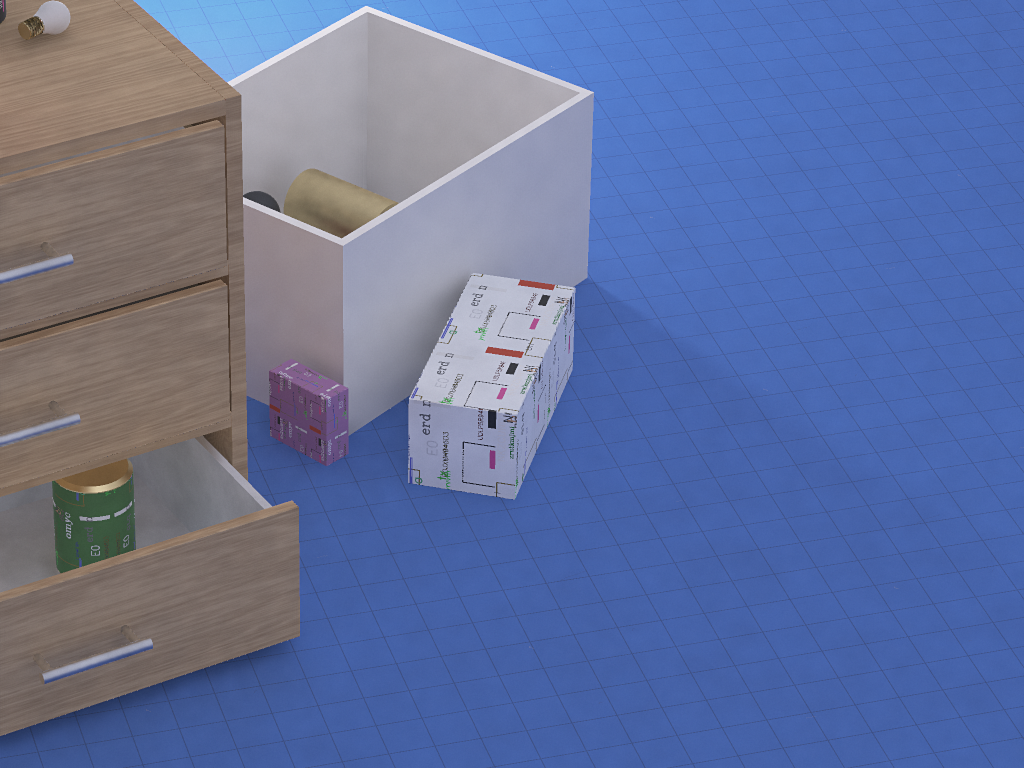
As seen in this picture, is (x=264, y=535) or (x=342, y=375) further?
(x=342, y=375)

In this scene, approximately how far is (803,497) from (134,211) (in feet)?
2.535

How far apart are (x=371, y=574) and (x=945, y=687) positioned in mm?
546

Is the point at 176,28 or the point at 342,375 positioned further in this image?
the point at 176,28

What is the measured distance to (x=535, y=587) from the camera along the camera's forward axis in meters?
3.762

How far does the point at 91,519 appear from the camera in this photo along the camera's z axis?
3673 mm

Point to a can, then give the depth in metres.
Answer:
[94,515], 3.671 metres

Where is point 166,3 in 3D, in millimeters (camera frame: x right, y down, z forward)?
(-405, -446, 4746)

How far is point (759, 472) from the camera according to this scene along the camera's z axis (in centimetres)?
393.3

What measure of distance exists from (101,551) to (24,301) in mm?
313

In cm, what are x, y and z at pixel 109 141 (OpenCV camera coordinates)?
(-34.4, -20.8, 346.1)

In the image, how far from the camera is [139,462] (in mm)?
3858

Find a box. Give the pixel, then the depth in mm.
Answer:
[491,386], 3872 mm

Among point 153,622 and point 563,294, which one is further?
point 563,294

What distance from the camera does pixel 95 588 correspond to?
350.4 cm

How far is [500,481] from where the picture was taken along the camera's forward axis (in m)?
3.876

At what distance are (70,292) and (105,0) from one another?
12.25 inches

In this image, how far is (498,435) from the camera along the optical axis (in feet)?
12.627

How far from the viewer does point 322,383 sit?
390.9 centimetres
